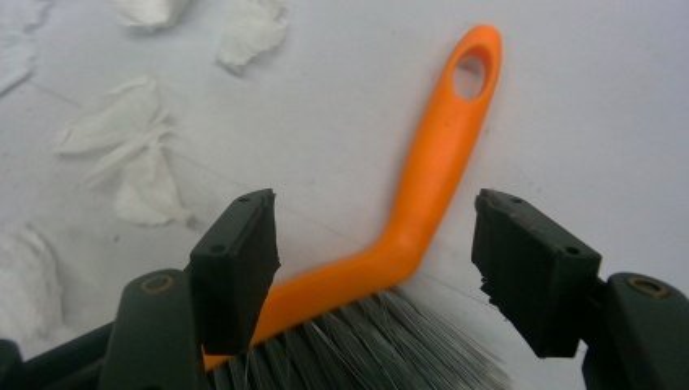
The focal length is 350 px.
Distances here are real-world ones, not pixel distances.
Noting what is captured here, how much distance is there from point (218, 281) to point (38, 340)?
0.152 meters

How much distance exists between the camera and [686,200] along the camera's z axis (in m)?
0.153

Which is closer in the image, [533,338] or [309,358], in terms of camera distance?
[533,338]

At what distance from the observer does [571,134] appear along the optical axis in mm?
157

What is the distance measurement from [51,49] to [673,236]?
0.299 meters

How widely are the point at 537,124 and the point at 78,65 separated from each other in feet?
0.713

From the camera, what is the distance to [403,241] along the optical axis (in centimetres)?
14.3

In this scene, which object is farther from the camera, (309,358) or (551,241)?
(309,358)

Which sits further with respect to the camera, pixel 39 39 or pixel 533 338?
pixel 39 39

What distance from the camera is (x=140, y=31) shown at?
0.169 metres

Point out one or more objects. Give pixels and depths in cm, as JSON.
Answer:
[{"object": "brush", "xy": [431, 177], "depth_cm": 14.5}]

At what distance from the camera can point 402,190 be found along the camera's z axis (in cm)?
14.8

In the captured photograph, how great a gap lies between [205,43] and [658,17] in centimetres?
20.9

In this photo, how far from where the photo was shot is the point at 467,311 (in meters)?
0.152

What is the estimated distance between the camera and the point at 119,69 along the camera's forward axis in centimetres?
16.8

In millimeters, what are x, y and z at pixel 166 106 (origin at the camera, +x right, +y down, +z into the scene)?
(-83, -41, 165)

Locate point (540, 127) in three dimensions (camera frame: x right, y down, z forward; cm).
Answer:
(8.8, -3.0, 15.8)

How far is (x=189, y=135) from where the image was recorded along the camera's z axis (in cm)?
16.4
